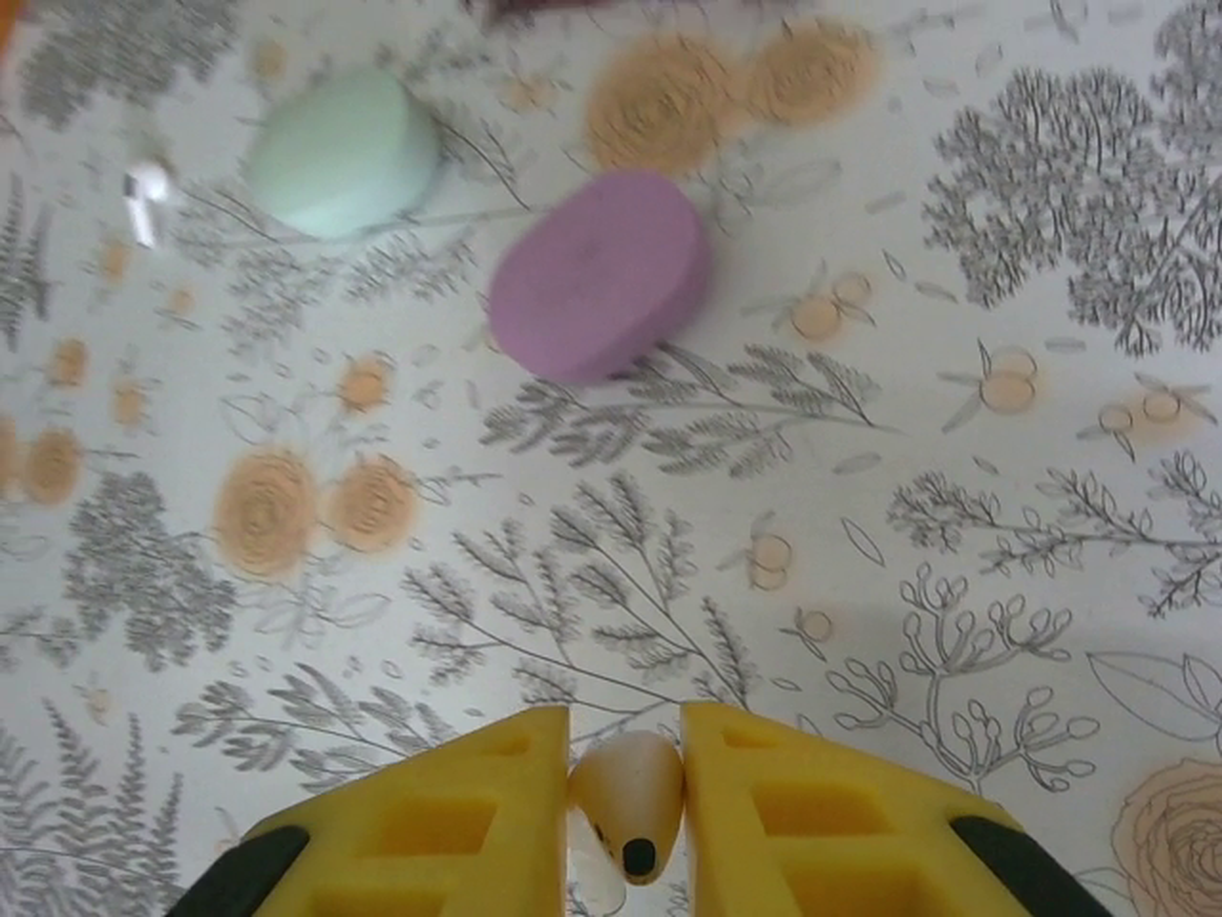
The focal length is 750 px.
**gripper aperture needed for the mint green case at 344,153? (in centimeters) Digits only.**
6.1

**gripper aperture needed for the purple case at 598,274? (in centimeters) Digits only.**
5.9

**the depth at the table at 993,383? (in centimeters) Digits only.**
17.3

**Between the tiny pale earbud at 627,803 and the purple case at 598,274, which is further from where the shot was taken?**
purple case

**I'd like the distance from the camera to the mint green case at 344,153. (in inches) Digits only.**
8.5

